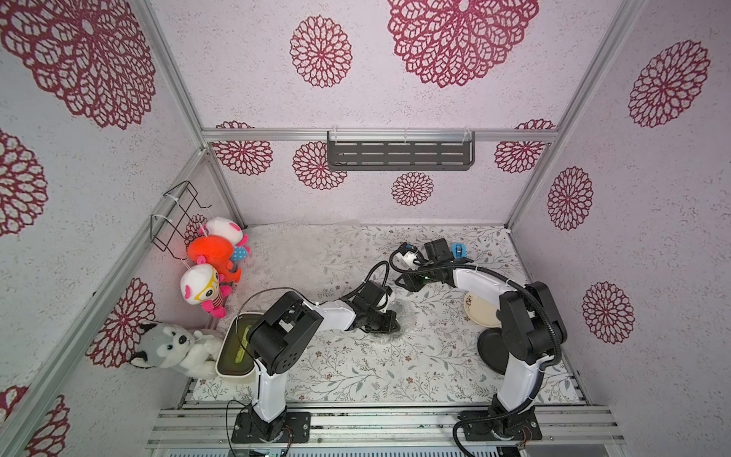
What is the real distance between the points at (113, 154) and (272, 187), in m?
0.533
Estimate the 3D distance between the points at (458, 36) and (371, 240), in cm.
72.2
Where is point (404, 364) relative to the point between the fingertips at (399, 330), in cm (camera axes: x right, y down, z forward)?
0.8, 8.9, -5.6
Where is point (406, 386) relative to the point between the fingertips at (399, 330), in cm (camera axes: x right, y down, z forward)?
0.8, 13.7, -9.6
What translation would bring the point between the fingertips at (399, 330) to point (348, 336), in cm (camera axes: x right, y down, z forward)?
-16.8, 2.1, 0.3
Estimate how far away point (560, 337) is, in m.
0.520
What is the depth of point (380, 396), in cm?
81.0
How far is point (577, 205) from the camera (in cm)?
90.7
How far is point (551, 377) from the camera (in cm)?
84.4
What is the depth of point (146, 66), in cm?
73.0
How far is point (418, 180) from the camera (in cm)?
112.6
